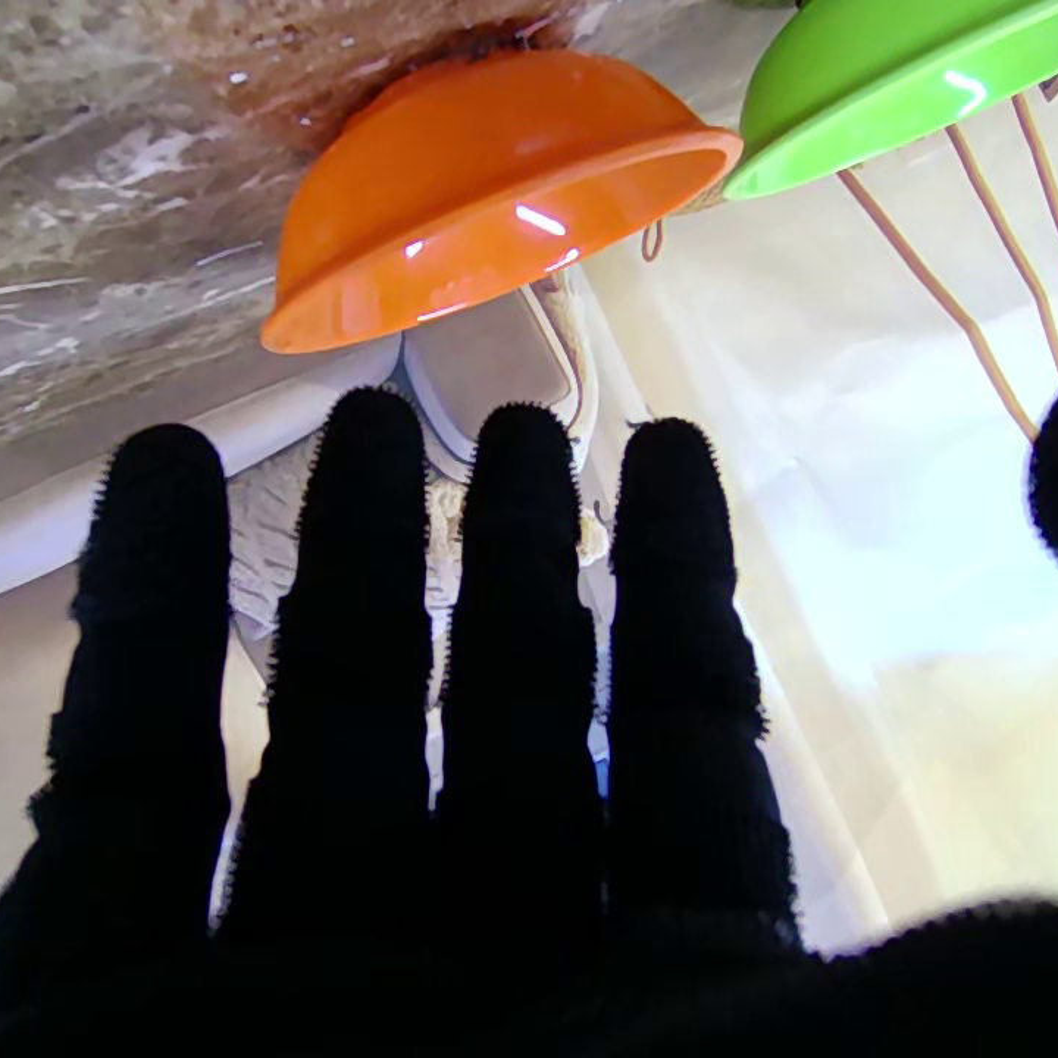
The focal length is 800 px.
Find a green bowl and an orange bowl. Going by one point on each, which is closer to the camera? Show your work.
Green bowl: pixel (879, 68), depth: about 21.2 cm
Orange bowl: pixel (519, 156), depth: about 17.6 cm
Comparison: 17.6 < 21.2
Answer: orange bowl
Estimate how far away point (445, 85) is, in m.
0.19
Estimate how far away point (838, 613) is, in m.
0.57
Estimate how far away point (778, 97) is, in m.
0.24
